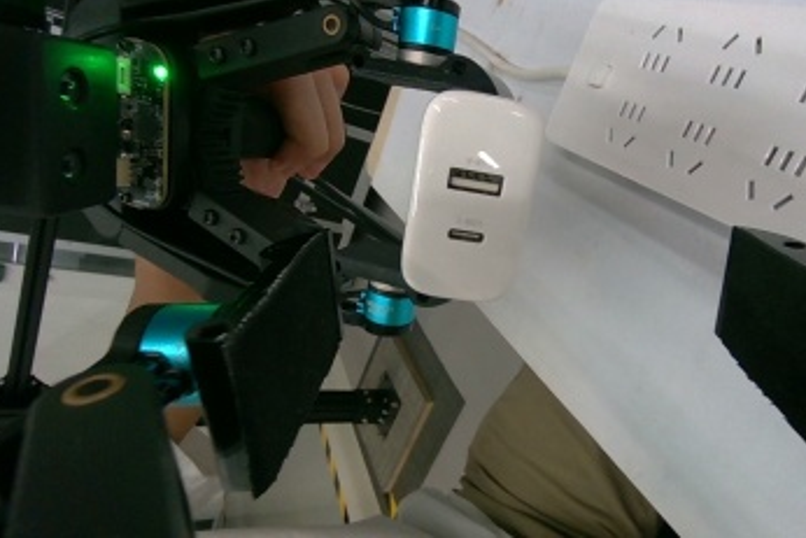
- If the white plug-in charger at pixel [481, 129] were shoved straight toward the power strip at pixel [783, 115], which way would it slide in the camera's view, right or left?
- Right.
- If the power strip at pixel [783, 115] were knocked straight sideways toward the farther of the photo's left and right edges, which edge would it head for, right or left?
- Left.
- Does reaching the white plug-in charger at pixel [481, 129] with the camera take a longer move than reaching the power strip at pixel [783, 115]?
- No.
